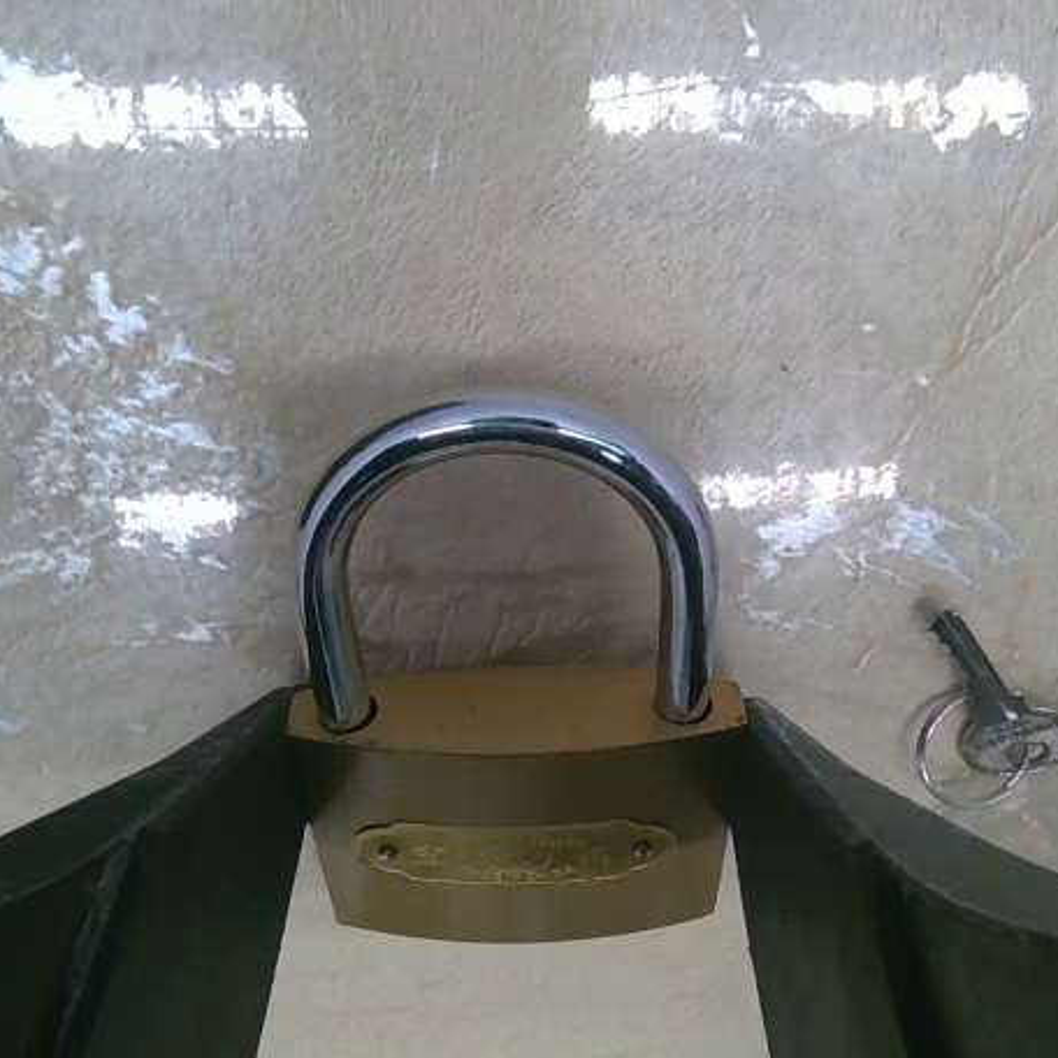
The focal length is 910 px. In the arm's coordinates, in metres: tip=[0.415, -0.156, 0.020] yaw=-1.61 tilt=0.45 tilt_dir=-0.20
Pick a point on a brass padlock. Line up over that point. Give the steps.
Brass padlock: pixel (520, 810)
Where the gripper would land: (519, 713)
Error right in the picture ~ -0.001 m
Error up in the picture ~ -0.002 m
Picture right, in the arm's axes = (cos(yaw), sin(yaw)) = (cos(-1.61), sin(-1.61)) = (-0.039, -0.999)
Picture up, in the arm's axes = (-sin(yaw), cos(yaw)) = (0.999, -0.039)
Move = error right * picture right + error up * picture up = -0.001 * (-0.039, -0.999) + (-0.002) * (0.999, -0.039) = (-0.002, 0.001) m
New position = tip + move = (0.415, -0.156) + (-0.002, 0.001) = (0.413, -0.155) m
Distance to move = sqrt((-0.002)**2 + 0.001**2) = 0.002 m
Already lined up (within 0.02 m)? 0.002 < 0.02, so yes
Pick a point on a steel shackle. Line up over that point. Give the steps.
Steel shackle: pixel (509, 441)
Where the gripper would land: (519, 713)
Error right in the picture ~ -0.002 m
Error up in the picture ~ 0.050 m
Picture right, in the arm's axes = (cos(yaw), sin(yaw)) = (cos(-1.61), sin(-1.61)) = (-0.039, -0.999)
Picture up, in the arm's axes = (-sin(yaw), cos(yaw)) = (0.999, -0.039)
Move = error right * picture right + error up * picture up = -0.002 * (-0.039, -0.999) + 0.050 * (0.999, -0.039) = (0.050, 0.000) m
New position = tip + move = (0.415, -0.156) + (0.050, 0.000) = (0.465, -0.156) m
Distance to move = sqrt(0.050**2 + 0.000**2) = 0.050 m
Already lined up (within 0.02 m)? 0.050 >= 0.02, so no
